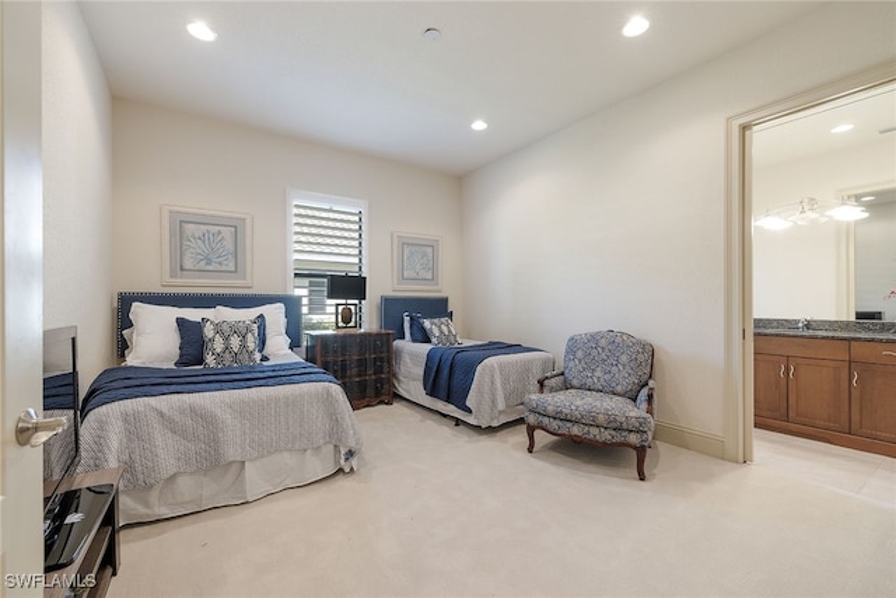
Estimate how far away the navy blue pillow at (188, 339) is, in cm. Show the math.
Edge pixels: (186, 318), (185, 367)
Physical size ≈ 38.8 cm
Size in pixels = sqrt((186 - 185)^2 + (367 - 318)^2) = 49 px
Focal length ≈ 380 px
Distance from the camera = focal length * physical size / size in pixels = 380 * 38.8 / 49 = 300.9 cm
